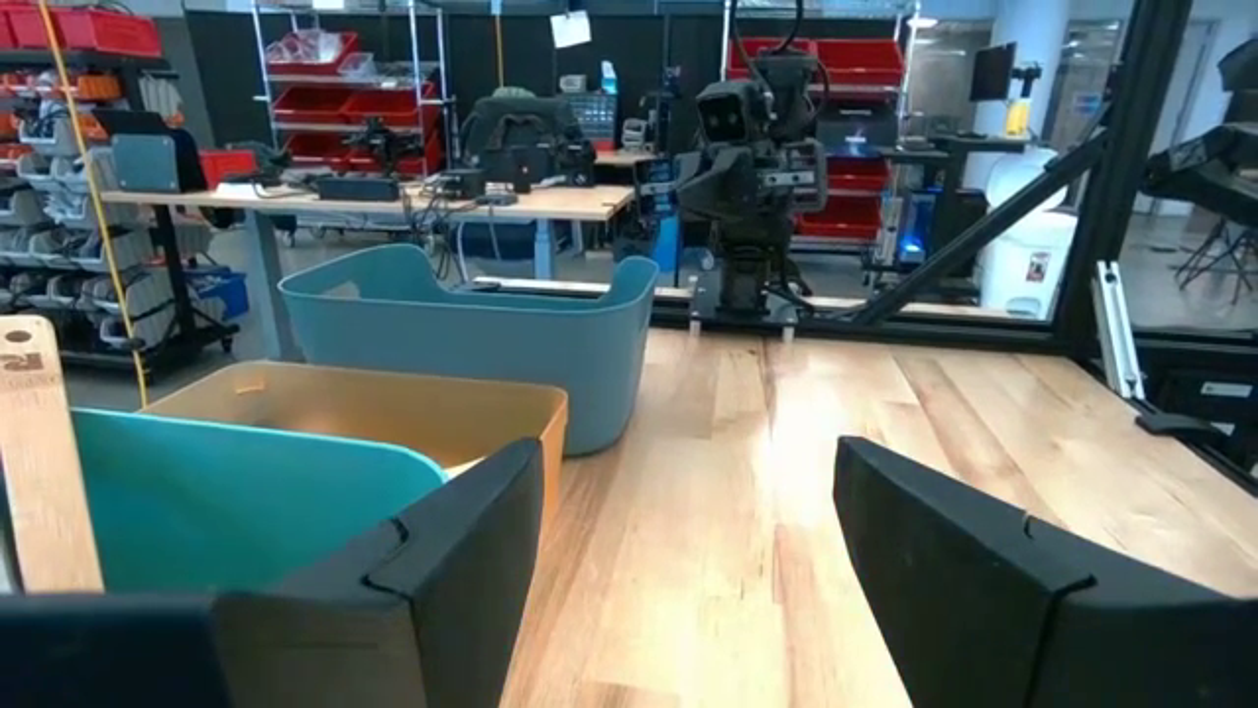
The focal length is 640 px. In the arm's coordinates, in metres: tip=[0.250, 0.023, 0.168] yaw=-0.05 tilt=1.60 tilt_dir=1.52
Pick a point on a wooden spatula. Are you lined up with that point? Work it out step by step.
Wooden spatula: at (54, 541)
Going straight down, the gripper lands: below the picture
Offset right in the picture ≈ -0.207 m
Offset up in the picture ≈ 0.088 m
Picture right, in the arm's axes = (cos(yaw), sin(yaw)) = (cos(-0.05), sin(-0.05)) = (0.999, -0.050)
Picture up, in the arm's axes = (-sin(yaw), cos(yaw)) = (0.050, 0.999)
Move = offset right × picture right + offset up × picture up = -0.207 × (0.999, -0.050) + 0.088 × (0.050, 0.999) = (-0.202, 0.098) m
Target = tip + move = (0.250, 0.023) + (-0.202, 0.098) = (0.048, 0.121) m
Distance to move = √((-0.202)² + 0.098²) = 0.225 m
Lined up (within 0.02 m)? 0.225 ≥ 0.02, so no
